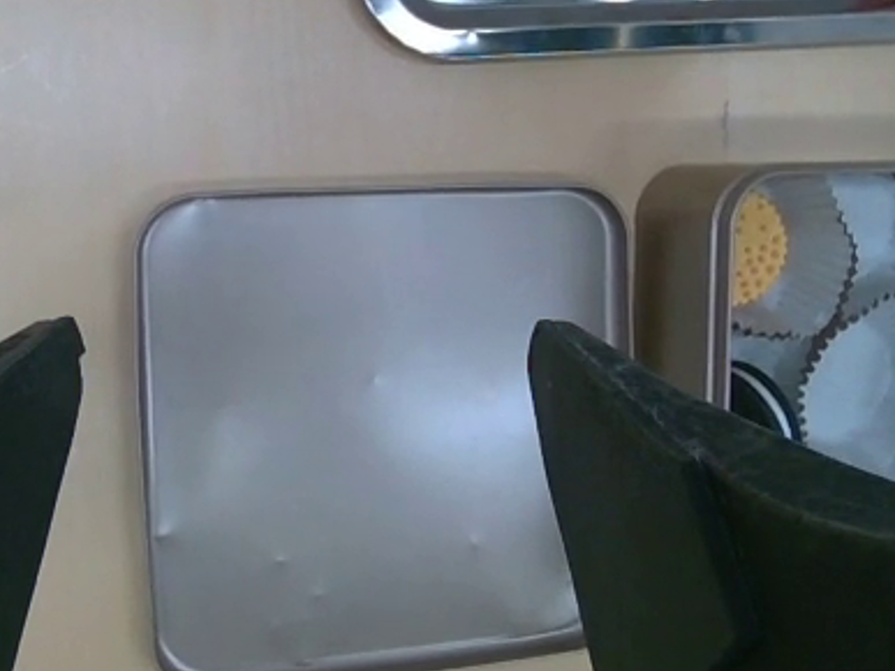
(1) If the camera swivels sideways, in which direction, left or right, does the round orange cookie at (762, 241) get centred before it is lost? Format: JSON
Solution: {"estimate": "right"}
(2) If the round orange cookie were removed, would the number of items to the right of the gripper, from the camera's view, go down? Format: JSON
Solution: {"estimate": "yes"}
